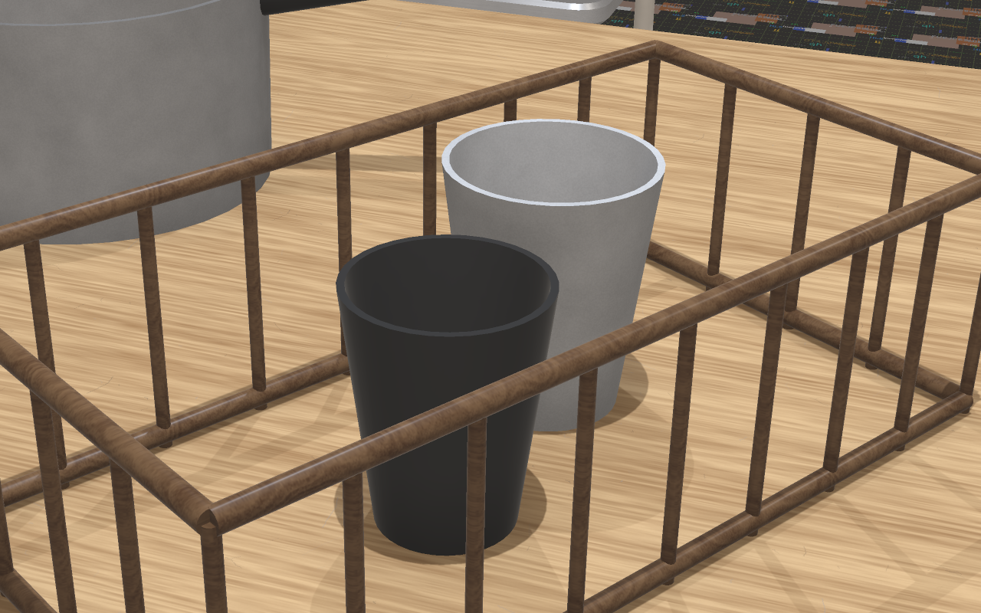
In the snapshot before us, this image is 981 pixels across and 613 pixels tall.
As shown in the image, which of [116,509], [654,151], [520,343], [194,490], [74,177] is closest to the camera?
[194,490]

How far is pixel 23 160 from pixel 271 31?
0.355 metres

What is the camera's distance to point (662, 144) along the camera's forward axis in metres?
0.940

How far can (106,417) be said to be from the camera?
1.485 feet

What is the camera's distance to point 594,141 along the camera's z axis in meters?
0.673

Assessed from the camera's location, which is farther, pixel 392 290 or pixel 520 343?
pixel 392 290

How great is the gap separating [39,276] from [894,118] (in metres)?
0.590

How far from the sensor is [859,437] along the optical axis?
2.172 feet

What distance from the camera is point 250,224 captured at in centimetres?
63.1

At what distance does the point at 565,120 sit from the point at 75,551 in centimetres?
26.4

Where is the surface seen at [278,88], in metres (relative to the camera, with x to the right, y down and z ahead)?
(-0.134, -0.137, 1.010)

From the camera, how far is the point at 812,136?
2.289ft

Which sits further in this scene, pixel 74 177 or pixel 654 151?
pixel 74 177

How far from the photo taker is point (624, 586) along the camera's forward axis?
0.556 metres

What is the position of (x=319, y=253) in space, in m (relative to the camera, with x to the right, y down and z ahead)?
(-0.086, -0.027, 0.804)

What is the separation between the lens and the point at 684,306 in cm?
51.8

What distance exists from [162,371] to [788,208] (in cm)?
38.1
